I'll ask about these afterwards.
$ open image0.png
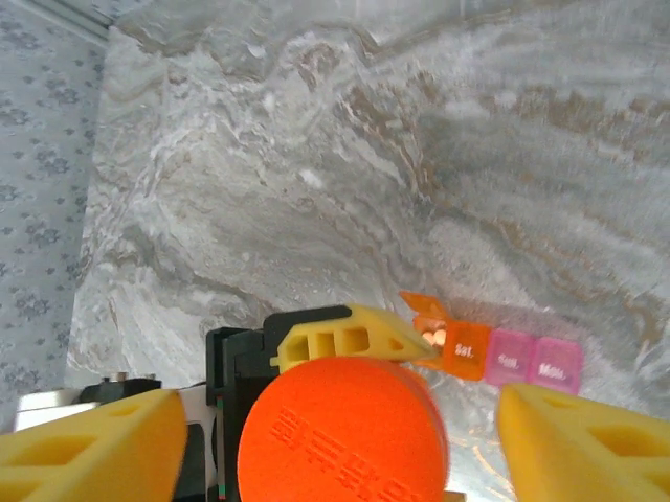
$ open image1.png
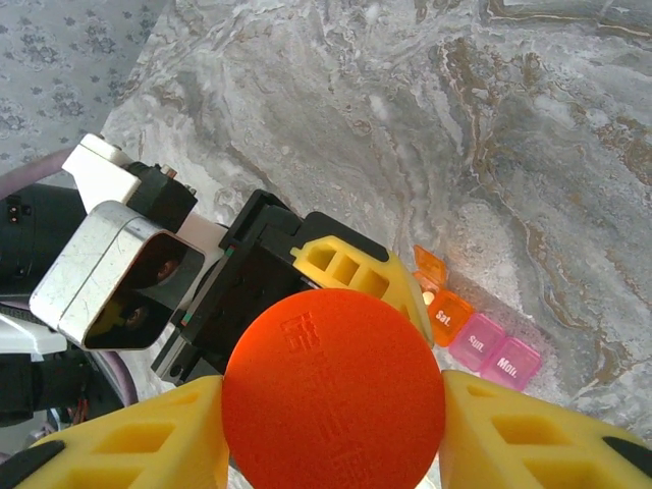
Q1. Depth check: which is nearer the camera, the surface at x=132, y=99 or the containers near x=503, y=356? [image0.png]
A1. containers near x=503, y=356

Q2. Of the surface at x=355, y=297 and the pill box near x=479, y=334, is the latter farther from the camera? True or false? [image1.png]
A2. True

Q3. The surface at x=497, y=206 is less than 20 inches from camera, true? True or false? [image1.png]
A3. True

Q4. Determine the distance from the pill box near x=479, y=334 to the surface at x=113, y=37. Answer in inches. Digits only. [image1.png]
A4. 27.7

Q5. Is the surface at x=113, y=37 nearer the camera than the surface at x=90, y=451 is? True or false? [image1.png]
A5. False

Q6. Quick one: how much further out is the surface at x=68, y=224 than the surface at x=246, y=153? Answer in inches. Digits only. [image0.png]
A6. 8.7

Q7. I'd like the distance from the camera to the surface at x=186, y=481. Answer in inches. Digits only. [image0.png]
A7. 5.8

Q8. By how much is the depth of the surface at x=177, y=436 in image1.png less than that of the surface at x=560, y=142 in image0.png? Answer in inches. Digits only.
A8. 8.9

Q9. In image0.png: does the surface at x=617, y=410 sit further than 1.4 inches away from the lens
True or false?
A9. True

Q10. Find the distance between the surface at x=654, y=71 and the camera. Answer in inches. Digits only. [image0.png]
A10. 10.5

